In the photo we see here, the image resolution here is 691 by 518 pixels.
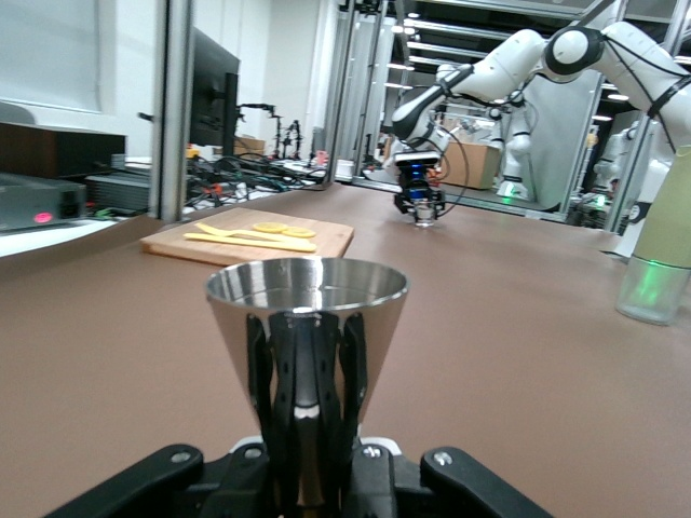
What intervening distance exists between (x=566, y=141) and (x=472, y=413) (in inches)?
101.95

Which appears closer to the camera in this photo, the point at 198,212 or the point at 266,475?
the point at 266,475

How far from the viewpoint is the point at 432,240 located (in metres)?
0.905

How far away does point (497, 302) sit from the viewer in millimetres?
547

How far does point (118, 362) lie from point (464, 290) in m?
0.435

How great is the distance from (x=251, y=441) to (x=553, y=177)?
2.797m

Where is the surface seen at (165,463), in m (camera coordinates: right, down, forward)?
(-0.049, 0.053, 0.110)

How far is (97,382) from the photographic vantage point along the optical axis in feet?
0.859

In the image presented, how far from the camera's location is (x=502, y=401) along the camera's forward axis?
31.3cm

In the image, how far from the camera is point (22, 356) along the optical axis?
0.275 meters

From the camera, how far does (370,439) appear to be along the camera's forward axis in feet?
0.420

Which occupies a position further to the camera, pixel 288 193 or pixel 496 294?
pixel 288 193

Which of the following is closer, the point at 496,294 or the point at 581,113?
the point at 496,294

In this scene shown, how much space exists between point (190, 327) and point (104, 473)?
0.162 m

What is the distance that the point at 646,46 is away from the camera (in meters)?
0.856

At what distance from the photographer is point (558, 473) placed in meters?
0.247

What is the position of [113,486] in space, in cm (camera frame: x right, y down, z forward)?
(-5.8, 5.5, 10.2)

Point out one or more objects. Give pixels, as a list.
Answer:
- shiny metal cone-shaped cup (308, 308)
